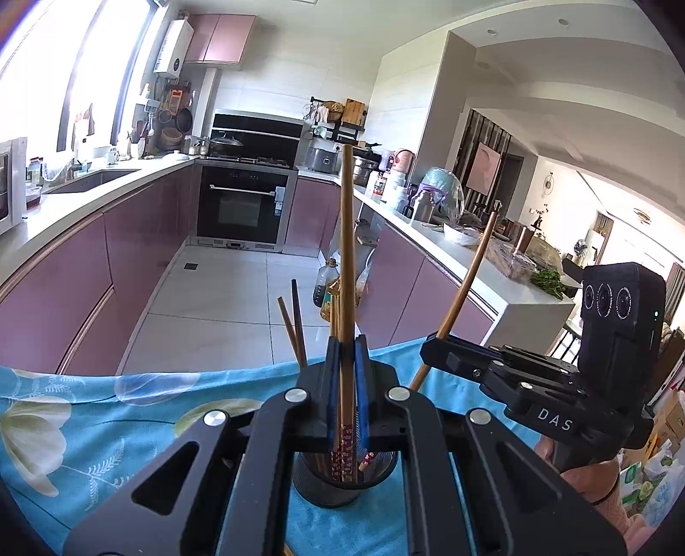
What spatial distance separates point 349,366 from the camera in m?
0.11

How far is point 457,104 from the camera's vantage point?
1403 millimetres

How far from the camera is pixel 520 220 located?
377.2 cm

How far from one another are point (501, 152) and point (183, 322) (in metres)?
4.34

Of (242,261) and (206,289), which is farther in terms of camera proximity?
(242,261)

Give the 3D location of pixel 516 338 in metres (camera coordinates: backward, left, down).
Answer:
(-0.690, -0.543, 0.196)

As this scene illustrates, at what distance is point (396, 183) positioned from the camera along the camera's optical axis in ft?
5.30

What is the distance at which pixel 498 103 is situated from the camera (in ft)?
7.04

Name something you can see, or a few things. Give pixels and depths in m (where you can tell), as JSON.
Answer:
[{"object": "brown chopstick", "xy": [347, 239], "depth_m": 0.113}, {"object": "blue floral cloth", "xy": [107, 411]}, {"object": "black mesh holder", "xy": [338, 483]}]

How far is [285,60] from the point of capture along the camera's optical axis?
6.125 ft

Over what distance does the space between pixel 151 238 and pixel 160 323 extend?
47.1 centimetres

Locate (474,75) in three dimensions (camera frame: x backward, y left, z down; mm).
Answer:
(-1908, -1358, -2118)

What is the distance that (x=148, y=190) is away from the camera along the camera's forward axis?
1.00 meters

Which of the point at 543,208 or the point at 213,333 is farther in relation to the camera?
the point at 543,208

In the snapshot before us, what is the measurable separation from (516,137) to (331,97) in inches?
117.94

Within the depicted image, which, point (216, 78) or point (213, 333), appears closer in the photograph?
point (213, 333)

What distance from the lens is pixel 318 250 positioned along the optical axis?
7.963ft

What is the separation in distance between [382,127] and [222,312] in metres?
1.95
